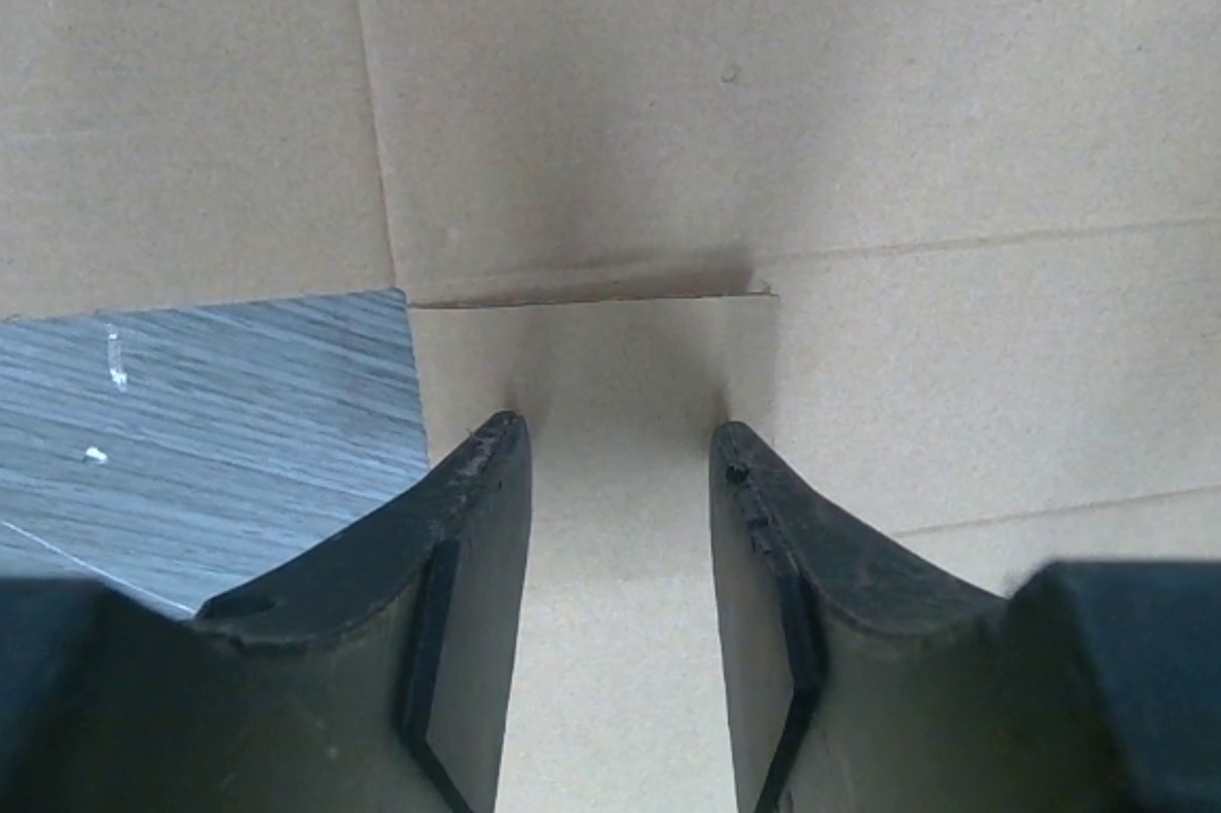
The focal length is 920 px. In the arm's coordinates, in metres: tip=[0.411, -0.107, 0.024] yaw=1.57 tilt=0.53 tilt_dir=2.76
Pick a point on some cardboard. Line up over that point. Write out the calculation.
Cardboard: at (621, 373)
Going straight down, the gripper lands at: (602, 408)
Error right in the picture ~ 0.003 m
Error up in the picture ~ 0.006 m
Picture right, in the arm's axes = (cos(yaw), sin(yaw)) = (cos(1.57), sin(1.57)) = (0.001, 1.000)
Picture up, in the arm's axes = (-sin(yaw), cos(yaw)) = (-1.000, 0.001)
Move = error right * picture right + error up * picture up = 0.003 * (0.001, 1.000) + 0.006 * (-1.000, 0.001) = (-0.006, 0.003) m
Goal = tip + move = (0.411, -0.107) + (-0.006, 0.003) = (0.405, -0.104) m
Distance to move = sqrt((-0.006)**2 + 0.003**2) = 0.007 m
Lined up before the move (within 0.02 m)? 0.007 < 0.02, so yes
